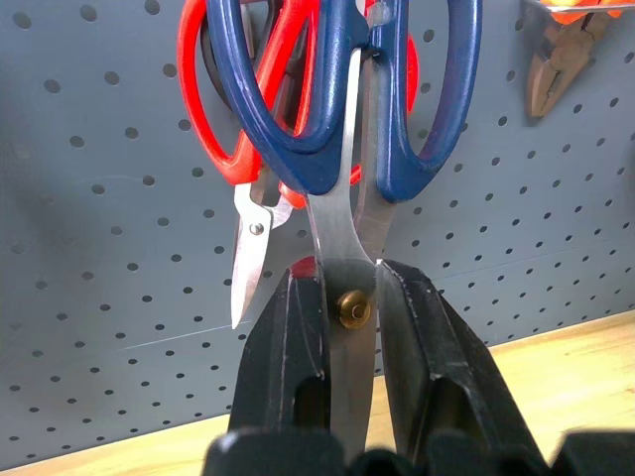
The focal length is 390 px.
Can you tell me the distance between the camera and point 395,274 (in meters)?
0.092

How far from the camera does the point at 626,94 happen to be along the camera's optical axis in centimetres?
24.5

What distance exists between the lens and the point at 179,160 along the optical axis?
214mm

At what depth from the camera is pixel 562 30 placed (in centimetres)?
19.9

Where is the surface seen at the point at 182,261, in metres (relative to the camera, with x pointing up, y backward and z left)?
(-0.014, -0.250, 0.087)

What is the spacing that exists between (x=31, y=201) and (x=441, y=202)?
24.2cm

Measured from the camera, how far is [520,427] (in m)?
0.061

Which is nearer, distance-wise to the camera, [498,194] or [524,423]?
[524,423]

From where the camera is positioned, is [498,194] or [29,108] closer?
[29,108]

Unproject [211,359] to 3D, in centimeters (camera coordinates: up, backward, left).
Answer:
(-9.4, -30.4, 8.3)

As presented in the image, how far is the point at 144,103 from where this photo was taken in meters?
0.196

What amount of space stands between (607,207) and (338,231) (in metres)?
0.307

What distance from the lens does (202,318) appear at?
0.281m

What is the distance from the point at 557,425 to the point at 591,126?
0.211 metres

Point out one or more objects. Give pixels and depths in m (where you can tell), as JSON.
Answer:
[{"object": "red-handled scissors", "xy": [213, 110]}, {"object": "blue-handled scissors", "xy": [342, 249], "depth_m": 0.100}]

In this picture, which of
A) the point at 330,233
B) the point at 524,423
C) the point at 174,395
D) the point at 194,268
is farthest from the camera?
the point at 174,395

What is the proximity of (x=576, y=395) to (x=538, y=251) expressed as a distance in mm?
113

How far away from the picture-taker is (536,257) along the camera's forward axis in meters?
0.316
